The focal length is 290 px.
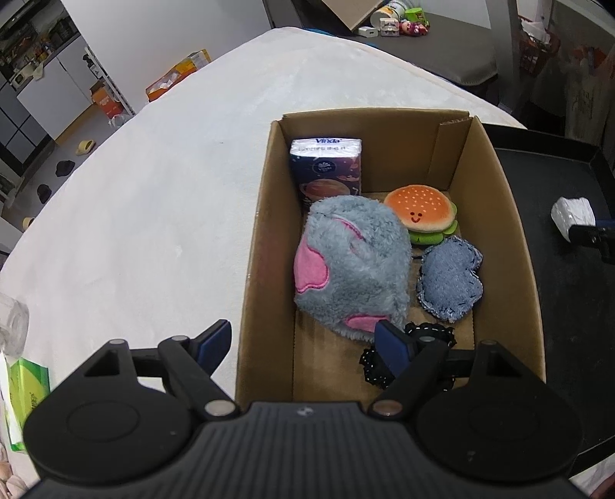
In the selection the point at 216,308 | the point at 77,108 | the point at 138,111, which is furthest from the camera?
the point at 77,108

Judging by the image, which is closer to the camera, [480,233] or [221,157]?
[480,233]

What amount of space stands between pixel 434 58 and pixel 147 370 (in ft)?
2.025

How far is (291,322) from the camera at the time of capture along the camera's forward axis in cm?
21.2

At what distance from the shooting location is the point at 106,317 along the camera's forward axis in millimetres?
278

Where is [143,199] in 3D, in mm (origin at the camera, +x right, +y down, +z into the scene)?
(-224, -80, 352)

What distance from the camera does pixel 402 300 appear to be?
0.160m

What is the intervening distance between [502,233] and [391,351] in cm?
10.7

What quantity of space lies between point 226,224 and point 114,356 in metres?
0.228

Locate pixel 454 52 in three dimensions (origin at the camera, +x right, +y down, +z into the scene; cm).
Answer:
(31.8, -42.6, 42.1)

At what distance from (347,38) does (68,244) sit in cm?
69.9

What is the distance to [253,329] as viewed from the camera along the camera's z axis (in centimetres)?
14.6

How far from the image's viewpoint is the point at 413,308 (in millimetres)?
203

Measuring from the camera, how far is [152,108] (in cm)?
48.2

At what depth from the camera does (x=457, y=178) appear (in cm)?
21.6

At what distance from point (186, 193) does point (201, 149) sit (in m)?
0.081

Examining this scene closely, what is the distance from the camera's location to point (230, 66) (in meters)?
0.475

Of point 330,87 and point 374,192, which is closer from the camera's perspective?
point 374,192

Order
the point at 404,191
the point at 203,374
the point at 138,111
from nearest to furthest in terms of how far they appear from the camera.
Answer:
the point at 203,374
the point at 404,191
the point at 138,111

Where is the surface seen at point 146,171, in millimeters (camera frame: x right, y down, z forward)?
(-242, -131, 381)

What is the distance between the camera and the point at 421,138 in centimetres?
19.8

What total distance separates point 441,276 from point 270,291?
0.118m

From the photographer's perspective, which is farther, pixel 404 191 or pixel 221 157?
pixel 221 157
